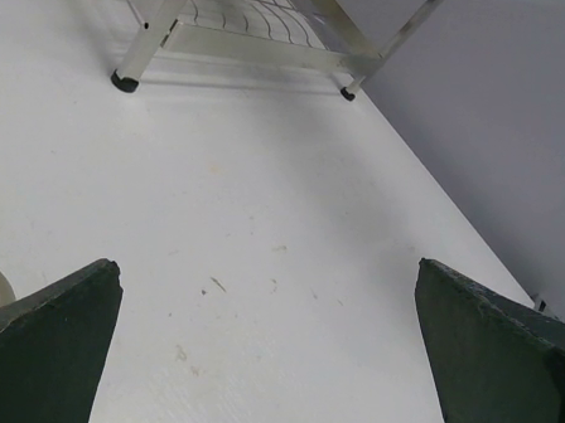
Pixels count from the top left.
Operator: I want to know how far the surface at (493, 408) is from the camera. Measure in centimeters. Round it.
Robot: About 10 cm.
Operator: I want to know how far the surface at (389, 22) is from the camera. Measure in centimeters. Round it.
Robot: About 78 cm.
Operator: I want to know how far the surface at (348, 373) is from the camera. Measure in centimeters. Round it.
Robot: About 40 cm.
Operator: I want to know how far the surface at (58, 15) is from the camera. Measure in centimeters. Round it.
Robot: About 43 cm.
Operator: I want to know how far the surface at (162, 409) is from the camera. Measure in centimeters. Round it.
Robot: About 29 cm.
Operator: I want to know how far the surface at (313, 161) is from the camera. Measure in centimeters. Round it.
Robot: About 56 cm.
